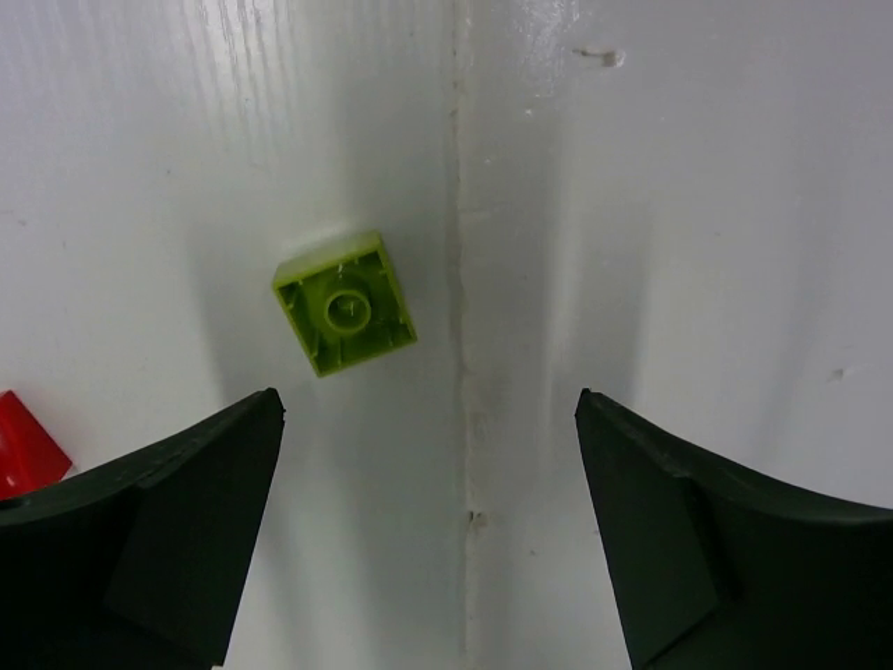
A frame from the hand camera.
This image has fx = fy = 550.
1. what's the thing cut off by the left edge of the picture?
it's a shiny red object with straight edges, only partly in view.
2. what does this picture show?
a small green toy brick lies upside down on a scuffed white surface between two dark gripper fingers, with part of a red object off to the side.
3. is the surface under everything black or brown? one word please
white
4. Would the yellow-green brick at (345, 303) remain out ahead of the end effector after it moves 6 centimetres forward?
no
